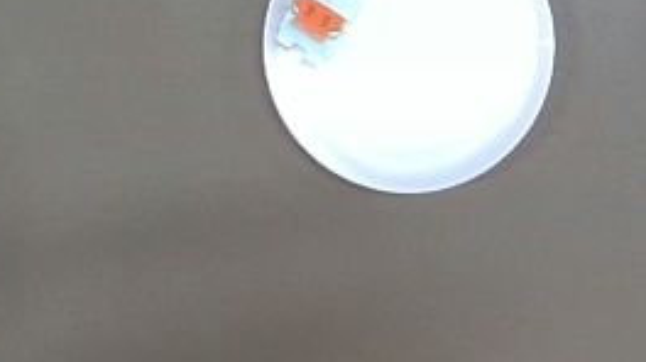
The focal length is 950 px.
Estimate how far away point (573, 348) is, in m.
0.649
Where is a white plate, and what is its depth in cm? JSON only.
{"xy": [431, 89], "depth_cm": 61.4}
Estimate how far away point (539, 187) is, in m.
0.630
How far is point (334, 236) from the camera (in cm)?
63.8
